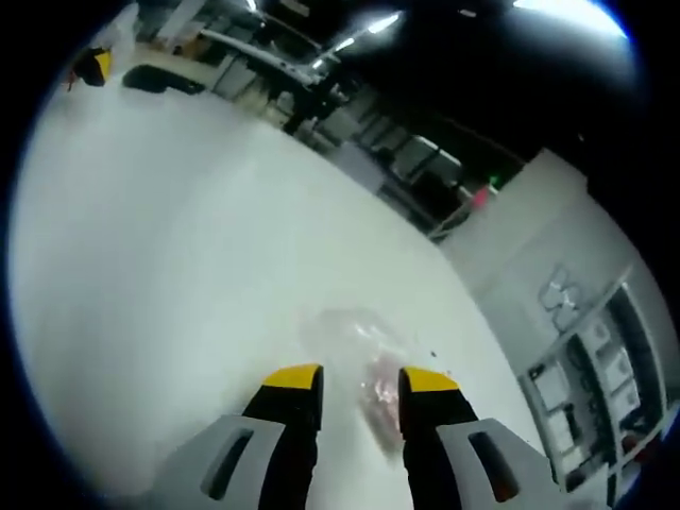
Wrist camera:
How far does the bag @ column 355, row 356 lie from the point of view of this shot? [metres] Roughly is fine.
0.16

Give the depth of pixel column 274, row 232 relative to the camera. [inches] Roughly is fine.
8

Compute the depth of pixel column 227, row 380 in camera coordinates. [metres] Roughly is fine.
0.08

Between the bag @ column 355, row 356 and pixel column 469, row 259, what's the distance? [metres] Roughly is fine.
2.73

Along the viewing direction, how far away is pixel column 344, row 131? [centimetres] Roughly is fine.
283

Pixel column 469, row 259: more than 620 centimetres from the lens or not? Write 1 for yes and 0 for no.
0

